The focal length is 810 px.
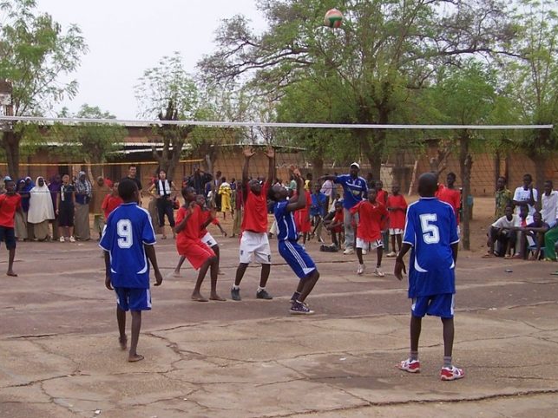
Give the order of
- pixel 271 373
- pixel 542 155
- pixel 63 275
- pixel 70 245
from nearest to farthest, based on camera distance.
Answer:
pixel 271 373 < pixel 63 275 < pixel 70 245 < pixel 542 155

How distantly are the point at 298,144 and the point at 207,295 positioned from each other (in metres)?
15.0

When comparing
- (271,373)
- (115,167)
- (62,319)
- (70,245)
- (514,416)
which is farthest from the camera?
(115,167)

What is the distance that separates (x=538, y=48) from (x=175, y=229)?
51.1ft

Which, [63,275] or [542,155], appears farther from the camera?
[542,155]

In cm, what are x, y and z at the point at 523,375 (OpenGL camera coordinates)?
(224, -153, -739)

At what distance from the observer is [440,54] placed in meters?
30.9

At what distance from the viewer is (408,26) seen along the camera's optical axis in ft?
79.8

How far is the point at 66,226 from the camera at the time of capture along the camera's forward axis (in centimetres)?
2161

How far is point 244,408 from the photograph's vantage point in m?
6.31

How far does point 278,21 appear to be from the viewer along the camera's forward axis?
110ft

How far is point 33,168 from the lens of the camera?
136ft

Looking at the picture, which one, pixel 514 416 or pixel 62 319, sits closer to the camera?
pixel 514 416

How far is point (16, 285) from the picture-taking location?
1299cm

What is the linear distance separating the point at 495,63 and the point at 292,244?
68.2ft

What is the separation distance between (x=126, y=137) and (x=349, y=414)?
4197 centimetres

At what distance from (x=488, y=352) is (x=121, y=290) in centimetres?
379

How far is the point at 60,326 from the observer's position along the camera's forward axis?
31.5 feet

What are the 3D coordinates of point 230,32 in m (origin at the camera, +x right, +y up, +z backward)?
(-2.08, 7.57, -34.74)

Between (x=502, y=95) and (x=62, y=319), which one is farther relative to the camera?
(x=502, y=95)

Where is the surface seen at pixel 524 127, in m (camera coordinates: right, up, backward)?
(4.93, 1.65, -16.21)

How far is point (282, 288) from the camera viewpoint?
12860 millimetres

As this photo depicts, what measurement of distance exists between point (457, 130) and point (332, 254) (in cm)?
530
